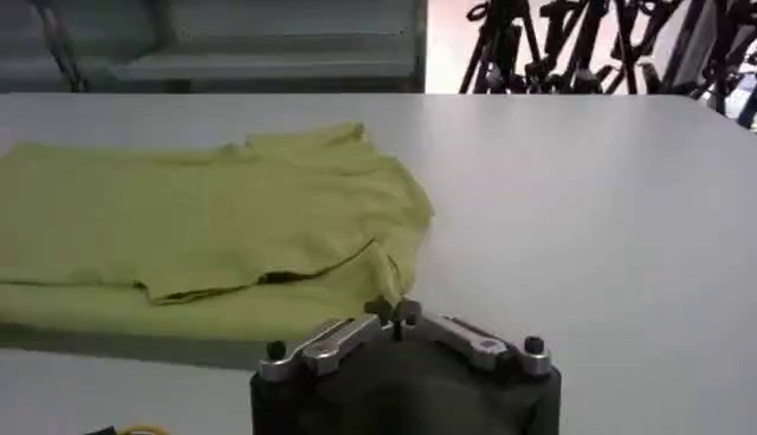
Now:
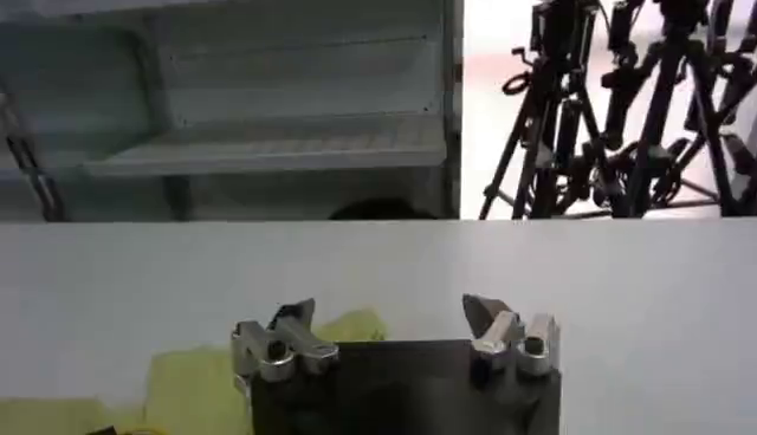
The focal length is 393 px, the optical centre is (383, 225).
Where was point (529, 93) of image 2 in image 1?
[487, 21]
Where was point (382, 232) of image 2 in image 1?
[361, 99]
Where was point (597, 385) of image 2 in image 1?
[455, 146]
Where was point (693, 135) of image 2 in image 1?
[618, 63]
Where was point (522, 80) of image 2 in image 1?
[482, 9]
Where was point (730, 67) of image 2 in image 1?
[651, 5]
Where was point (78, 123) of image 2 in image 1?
[102, 31]
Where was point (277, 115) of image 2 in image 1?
[272, 32]
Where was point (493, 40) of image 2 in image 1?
out of view
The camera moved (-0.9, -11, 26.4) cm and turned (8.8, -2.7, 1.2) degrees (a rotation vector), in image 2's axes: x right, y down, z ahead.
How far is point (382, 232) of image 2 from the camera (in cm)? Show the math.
Same point in image 1: (361, 99)
Lens distortion: small
With the camera's turn undone = (361, 99) rotated by (-8.8, 2.7, -1.2) degrees = (378, 163)
Shift in y = 163 - 232 = -69 px
Pixels from centre = 163 - 225 = -62 px
Depth = (focal length · move down - pixels from centre · move ahead) / shift = (393 · (-11) - (-62) · 26.4) / (-69) = (-4323 - (-1636.8)) / (-69) = -2686.2 / (-69) = 38.9 cm
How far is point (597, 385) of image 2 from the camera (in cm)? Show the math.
Same point in image 1: (455, 146)
Lens distortion: small
With the camera's turn undone = (455, 146) rotated by (-8.8, 2.7, -1.2) degrees = (472, 205)
Shift in y = 205 - 385 = -180 px
Pixels from centre = 205 - 225 = -20 px
Depth = (focal length · move down - pixels from centre · move ahead) / shift = (393 · (-11) - (-20) · 26.4) / (-180) = (-4323 - (-528)) / (-180) = -3795 / (-180) = 21.1 cm
